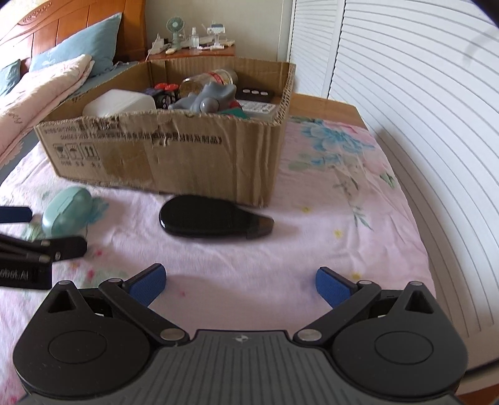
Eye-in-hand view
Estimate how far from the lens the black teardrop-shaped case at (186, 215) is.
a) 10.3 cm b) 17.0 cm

b

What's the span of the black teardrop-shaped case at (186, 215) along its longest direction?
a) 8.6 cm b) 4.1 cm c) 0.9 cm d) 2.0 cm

a

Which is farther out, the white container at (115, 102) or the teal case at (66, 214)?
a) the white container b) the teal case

a

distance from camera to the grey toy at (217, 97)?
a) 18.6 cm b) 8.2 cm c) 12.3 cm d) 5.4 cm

a

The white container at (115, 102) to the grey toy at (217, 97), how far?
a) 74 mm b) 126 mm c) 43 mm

b

